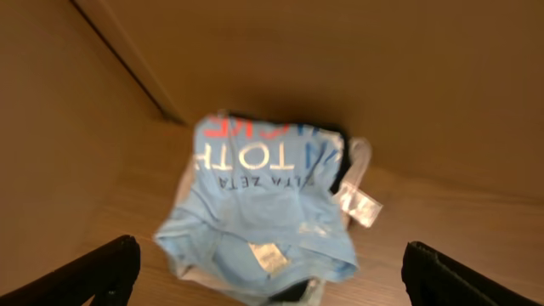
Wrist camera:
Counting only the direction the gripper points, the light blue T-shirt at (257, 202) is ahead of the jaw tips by 0.204 m.
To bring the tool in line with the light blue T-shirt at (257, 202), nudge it left.
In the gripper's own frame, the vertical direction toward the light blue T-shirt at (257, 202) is down.
